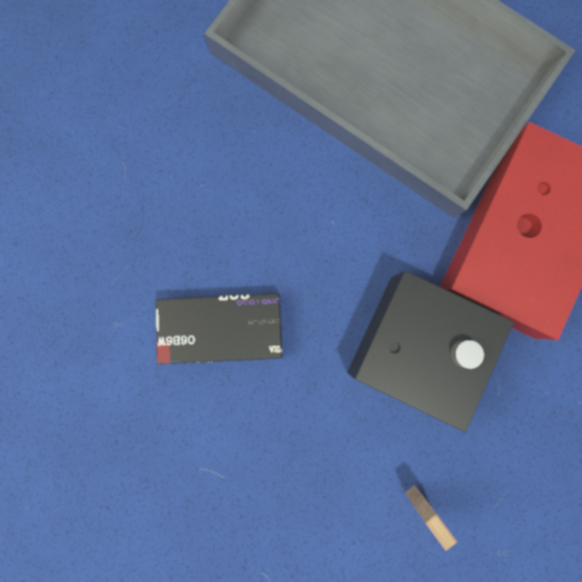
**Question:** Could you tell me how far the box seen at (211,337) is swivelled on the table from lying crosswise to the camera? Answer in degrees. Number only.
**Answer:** 3

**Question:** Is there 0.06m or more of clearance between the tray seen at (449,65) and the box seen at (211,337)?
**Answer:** Yes

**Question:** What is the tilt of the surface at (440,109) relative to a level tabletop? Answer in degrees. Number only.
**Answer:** 0

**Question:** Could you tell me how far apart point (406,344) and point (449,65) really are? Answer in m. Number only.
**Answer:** 0.23

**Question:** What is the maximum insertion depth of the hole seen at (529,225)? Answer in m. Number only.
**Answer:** 0.01

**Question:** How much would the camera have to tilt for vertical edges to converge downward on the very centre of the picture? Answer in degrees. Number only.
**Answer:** 4

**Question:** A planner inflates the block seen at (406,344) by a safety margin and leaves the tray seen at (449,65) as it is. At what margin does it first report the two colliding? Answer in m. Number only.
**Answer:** 0.07

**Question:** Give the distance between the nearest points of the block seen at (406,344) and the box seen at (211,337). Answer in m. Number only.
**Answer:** 0.05

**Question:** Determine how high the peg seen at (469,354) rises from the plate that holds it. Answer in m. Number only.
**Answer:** 0.01

